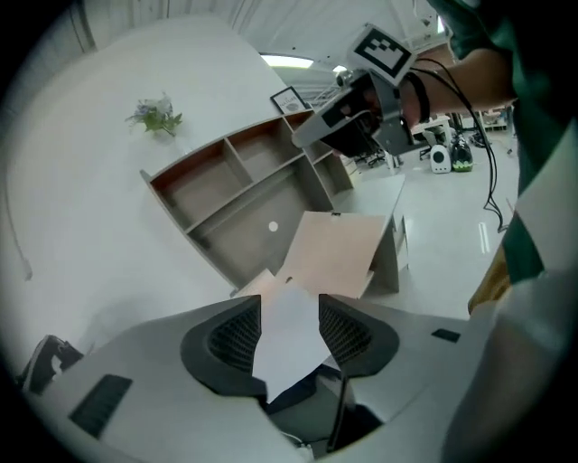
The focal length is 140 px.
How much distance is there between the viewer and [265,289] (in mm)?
482

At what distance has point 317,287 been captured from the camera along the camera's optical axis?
367 millimetres

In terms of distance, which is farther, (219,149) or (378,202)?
(378,202)

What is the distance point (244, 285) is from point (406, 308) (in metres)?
1.02

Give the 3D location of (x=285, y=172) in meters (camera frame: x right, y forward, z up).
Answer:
(-0.019, 0.721, 0.323)

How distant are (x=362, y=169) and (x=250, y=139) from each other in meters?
4.00

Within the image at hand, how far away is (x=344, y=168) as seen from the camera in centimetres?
80.8

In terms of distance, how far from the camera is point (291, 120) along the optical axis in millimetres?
672

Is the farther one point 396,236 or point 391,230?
point 396,236

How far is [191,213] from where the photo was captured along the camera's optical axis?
1.664 ft

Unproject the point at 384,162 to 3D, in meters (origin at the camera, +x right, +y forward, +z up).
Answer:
(2.662, 3.142, 1.913)

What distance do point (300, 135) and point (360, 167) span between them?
4.62 metres

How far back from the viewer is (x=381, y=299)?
80.7 cm

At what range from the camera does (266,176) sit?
53.9 centimetres

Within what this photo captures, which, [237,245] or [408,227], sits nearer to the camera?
[237,245]

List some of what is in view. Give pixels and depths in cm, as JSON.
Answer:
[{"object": "tan folder", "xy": [334, 253], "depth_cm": 37.6}]

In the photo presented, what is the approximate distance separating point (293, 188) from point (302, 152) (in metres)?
0.21

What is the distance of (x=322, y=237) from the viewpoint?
1.429ft
